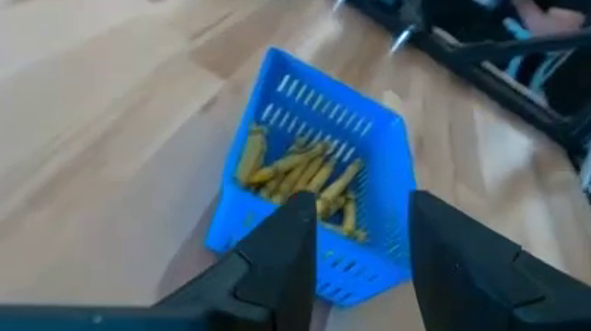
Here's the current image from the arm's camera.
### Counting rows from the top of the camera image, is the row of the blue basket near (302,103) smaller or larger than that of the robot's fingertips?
Smaller.

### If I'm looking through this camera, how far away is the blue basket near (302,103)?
Approximately 0.35 metres.

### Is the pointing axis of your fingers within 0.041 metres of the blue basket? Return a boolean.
false

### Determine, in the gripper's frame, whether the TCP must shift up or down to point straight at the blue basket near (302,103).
Down.

